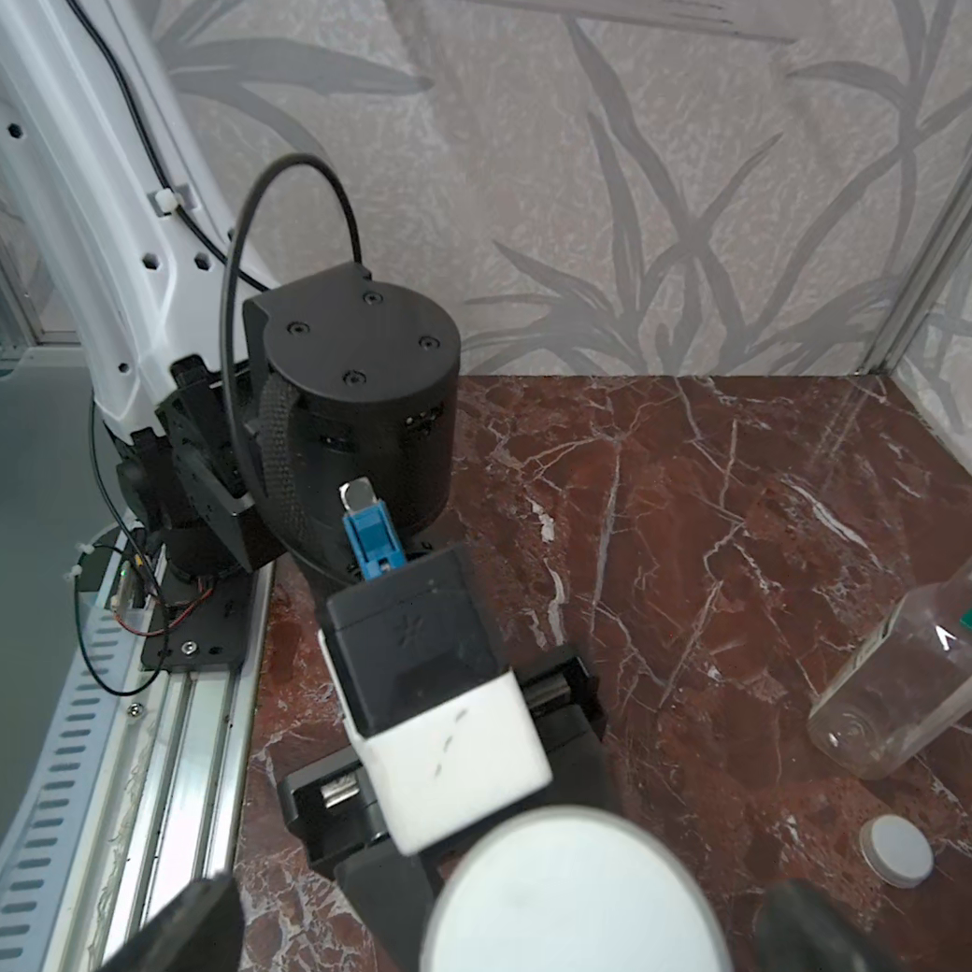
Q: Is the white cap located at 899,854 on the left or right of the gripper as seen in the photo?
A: For the white cap located at 899,854, it's right.
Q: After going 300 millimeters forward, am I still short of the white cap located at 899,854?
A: no
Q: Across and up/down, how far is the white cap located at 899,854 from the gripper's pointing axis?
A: Go 258 millimeters to the right and 258 millimeters down.
